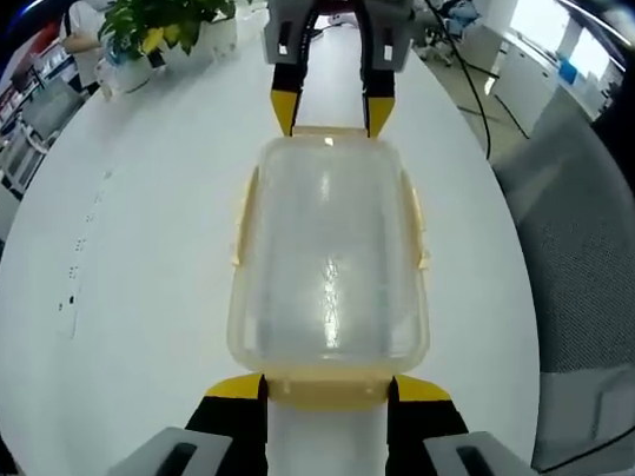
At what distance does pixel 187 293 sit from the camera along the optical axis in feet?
0.703

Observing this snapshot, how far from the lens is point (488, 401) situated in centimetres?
16.0

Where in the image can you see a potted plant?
(174, 11)

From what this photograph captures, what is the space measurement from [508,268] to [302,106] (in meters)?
0.355

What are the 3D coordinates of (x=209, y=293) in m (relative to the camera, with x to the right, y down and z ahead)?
(-0.102, 0.050, 0.215)

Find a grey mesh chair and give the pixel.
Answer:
[597,264]

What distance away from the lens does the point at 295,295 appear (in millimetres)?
182

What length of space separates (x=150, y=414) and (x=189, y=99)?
498mm

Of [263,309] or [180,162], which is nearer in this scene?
[263,309]

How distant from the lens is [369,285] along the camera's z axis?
0.184 m

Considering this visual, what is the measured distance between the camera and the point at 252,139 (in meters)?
0.308

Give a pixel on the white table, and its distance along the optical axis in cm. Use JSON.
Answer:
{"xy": [121, 276], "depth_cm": 22.3}

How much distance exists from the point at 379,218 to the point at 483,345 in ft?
0.534

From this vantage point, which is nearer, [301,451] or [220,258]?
[301,451]

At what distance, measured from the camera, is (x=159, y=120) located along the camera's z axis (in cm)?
35.7

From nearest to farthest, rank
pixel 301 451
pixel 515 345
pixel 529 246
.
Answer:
pixel 301 451 → pixel 515 345 → pixel 529 246

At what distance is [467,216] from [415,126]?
0.525ft

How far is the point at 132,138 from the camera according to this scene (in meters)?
0.344

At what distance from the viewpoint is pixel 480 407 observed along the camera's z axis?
0.158 metres

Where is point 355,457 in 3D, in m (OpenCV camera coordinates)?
(0.029, 0.182, 0.146)

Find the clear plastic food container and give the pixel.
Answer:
(331, 252)
